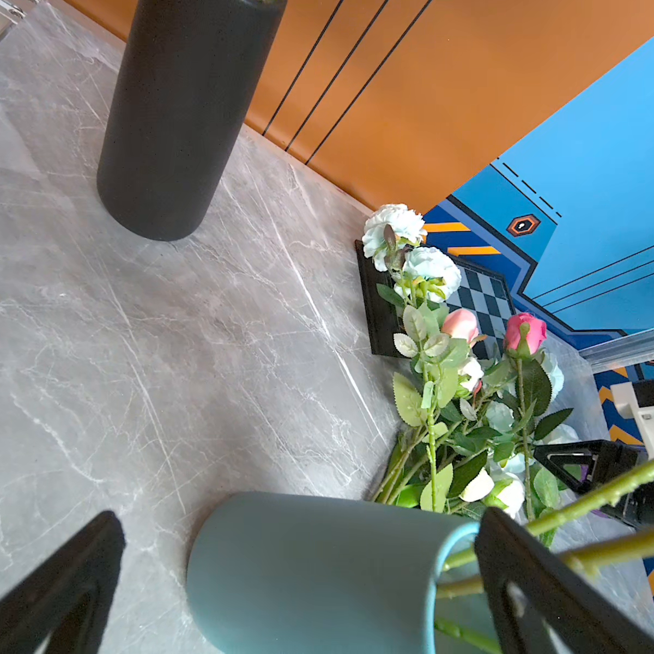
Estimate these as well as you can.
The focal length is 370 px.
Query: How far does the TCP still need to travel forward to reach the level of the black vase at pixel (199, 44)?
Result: Something like 193 mm.
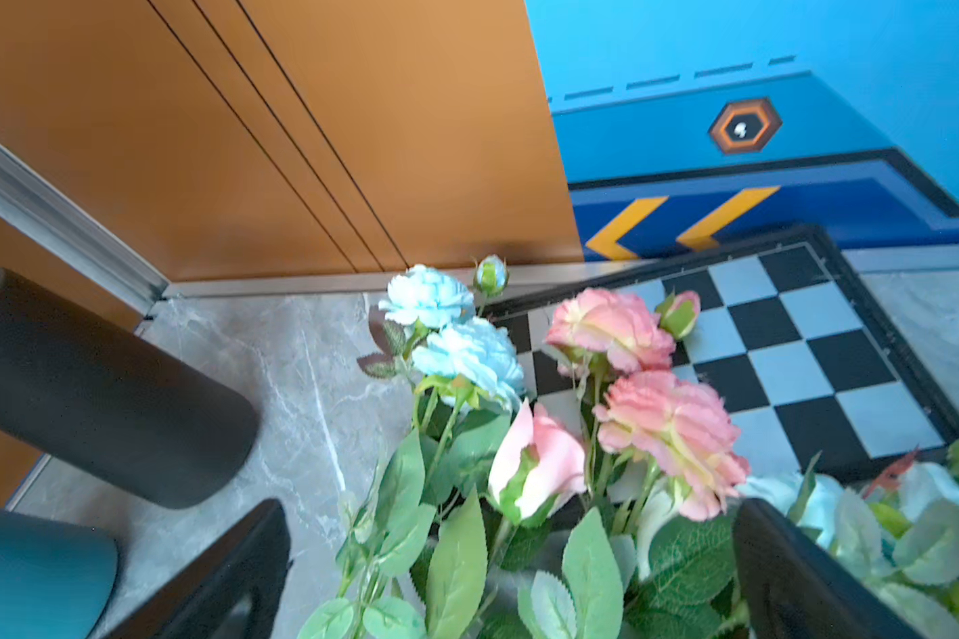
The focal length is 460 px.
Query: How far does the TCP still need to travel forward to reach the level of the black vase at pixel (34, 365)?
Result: Something like 157 mm.
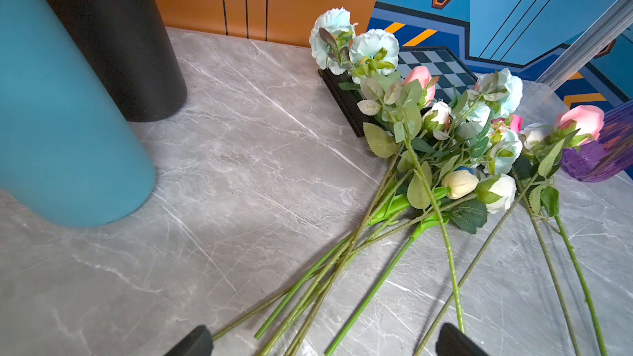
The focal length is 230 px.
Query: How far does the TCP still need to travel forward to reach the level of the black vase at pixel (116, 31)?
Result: Something like 199 mm.
